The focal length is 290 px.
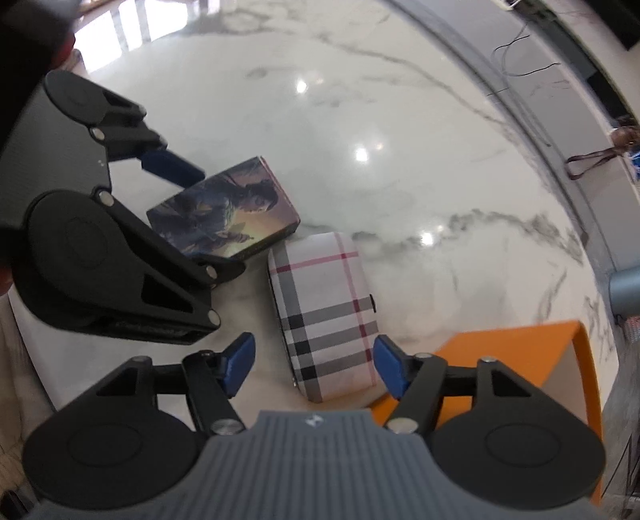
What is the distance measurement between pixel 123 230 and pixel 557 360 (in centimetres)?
19.8

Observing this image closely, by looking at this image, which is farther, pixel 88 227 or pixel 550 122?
pixel 550 122

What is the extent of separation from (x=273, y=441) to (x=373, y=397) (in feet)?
0.543

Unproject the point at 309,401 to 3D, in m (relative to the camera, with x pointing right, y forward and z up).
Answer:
(-0.004, 0.188, -0.089)

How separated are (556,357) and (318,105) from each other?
0.260m

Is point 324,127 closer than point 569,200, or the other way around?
point 324,127

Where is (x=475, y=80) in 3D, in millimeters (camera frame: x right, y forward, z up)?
(687, 966, 813)

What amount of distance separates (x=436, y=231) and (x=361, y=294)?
9.9 centimetres

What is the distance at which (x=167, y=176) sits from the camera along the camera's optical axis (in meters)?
0.166

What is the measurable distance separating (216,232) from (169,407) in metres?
0.110

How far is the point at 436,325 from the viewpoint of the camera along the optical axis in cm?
22.0

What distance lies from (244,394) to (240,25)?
0.373m

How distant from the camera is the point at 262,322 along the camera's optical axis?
0.636ft

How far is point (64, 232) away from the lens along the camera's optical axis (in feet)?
0.232

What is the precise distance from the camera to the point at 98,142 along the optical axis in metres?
0.102

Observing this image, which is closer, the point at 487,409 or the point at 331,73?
the point at 487,409

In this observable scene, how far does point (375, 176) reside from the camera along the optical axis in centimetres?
23.7

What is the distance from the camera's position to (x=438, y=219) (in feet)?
0.792

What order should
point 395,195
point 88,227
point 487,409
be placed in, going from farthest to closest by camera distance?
point 395,195 → point 88,227 → point 487,409

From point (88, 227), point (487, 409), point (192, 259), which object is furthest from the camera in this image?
point (192, 259)

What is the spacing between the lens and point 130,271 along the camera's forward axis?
90mm

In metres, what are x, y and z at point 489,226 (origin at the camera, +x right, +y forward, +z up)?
(0.170, 0.255, 0.042)

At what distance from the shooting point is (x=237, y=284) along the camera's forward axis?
0.644 feet
